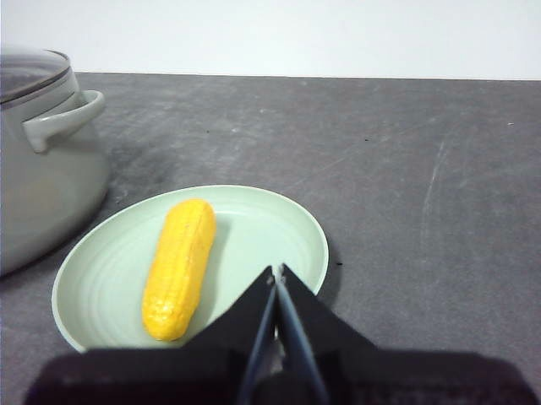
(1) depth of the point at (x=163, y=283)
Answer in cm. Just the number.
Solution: 25.0
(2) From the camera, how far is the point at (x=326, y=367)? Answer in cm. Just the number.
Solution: 6.6
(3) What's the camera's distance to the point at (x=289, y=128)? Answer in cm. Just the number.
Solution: 55.2
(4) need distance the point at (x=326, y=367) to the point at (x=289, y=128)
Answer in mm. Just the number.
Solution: 504
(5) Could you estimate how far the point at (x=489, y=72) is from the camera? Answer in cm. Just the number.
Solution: 68.2
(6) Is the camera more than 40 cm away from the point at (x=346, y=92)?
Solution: Yes.
